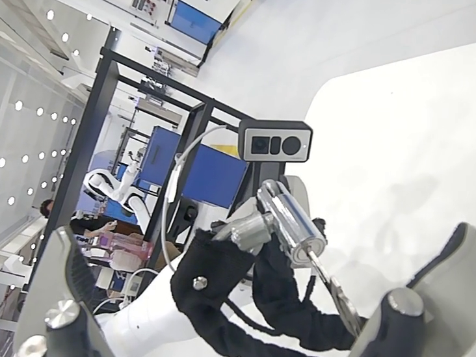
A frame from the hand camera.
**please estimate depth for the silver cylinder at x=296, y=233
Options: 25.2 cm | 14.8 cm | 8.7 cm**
14.8 cm

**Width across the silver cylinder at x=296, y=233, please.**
1.8 cm

